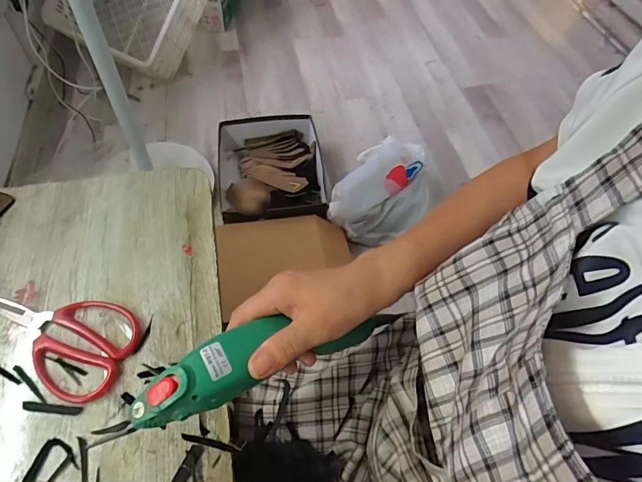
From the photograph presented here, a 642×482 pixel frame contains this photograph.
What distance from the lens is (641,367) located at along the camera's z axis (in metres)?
0.201

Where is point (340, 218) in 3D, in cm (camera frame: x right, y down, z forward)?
(4.5, -5.7, 107.6)

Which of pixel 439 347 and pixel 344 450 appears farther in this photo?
pixel 344 450

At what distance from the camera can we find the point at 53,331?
425 mm

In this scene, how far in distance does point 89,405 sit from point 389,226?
33.26 inches

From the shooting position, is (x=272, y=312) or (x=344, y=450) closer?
(x=272, y=312)

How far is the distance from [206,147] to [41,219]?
920mm

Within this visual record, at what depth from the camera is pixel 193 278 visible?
1.542ft

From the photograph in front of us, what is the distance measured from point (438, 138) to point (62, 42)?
54.91 inches

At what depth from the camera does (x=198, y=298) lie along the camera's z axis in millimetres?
459

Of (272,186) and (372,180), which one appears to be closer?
(372,180)

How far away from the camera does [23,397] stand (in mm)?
391

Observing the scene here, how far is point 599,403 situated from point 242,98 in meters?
1.426

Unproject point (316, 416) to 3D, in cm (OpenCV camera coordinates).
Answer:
(-0.7, 17.3, 43.6)

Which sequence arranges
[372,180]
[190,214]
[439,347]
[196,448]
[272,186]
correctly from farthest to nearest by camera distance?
[272,186] > [372,180] > [190,214] > [196,448] > [439,347]

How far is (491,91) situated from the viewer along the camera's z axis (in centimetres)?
157.1

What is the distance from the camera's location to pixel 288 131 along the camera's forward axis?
1277mm

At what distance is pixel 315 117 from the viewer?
1461 millimetres

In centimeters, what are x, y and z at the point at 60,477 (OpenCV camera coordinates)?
(-22.9, 20.7, 36.1)

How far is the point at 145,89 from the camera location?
1516 millimetres

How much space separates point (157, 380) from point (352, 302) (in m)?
0.151

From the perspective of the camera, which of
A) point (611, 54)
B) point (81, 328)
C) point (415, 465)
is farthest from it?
point (611, 54)

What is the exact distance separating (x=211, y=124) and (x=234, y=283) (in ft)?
1.998
